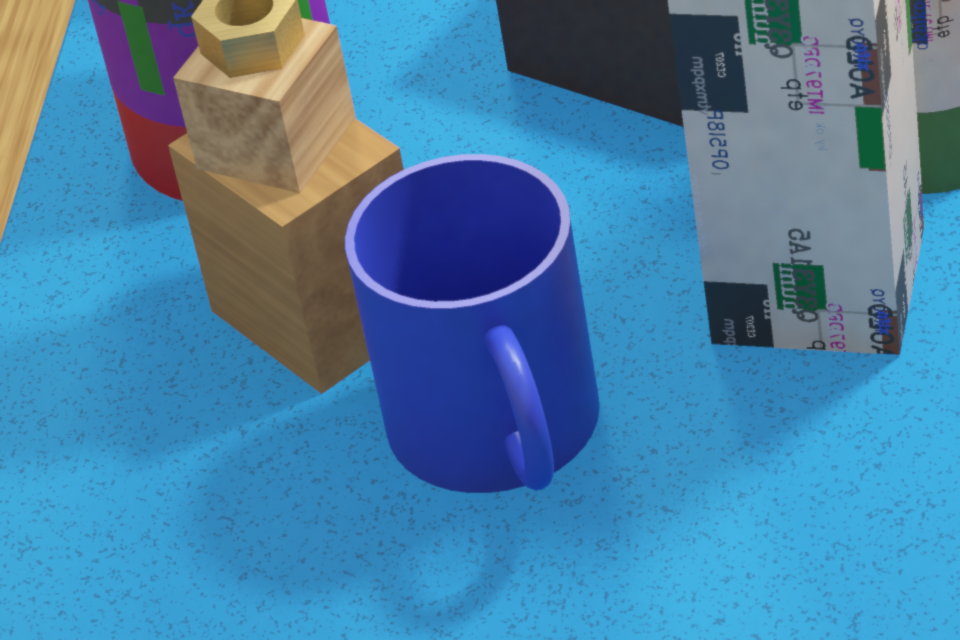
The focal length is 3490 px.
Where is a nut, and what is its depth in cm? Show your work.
Position in the image: (248, 34)
Edge pixels: (197, 39), (302, 39)
Apparent span = 302 - 197 = 105 px
Physical span ≈ 3.6 cm
Distance = focal length × physical span / apparent span = 3490 × 3.6 / 105 = 119.7 cm
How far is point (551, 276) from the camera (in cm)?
116.9
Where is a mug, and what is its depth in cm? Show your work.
Position in the image: (482, 357)
Edge pixels: (446, 157), (499, 491)
Apparent span = √((499 - 446)² + (491 - 157)²) = 338 px
Physical span ≈ 11.8 cm
Distance = focal length × physical span / apparent span = 3490 × 11.8 / 338 = 121.8 cm
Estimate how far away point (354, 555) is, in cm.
120.5
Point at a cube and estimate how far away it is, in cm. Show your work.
Position in the image: (269, 113)
Edge pixels: (188, 133), (350, 93)
Apparent span = √((350 - 188)² + (133 - 93)²) = 167 px
Physical span ≈ 5.9 cm
Distance = focal length × physical span / apparent span = 3490 × 5.9 / 167 = 123.3 cm
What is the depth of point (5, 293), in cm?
132.8
